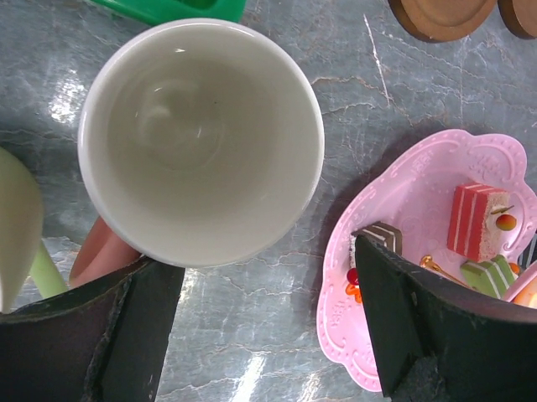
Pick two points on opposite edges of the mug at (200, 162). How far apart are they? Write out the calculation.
Actual size ≈ 7.8 cm
Edge pixels: (200, 18), (200, 266)
Size in pixels = 266 - 18 = 248 px
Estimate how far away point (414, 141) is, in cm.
27.4
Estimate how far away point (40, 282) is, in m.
0.162
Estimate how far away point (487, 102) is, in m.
0.294
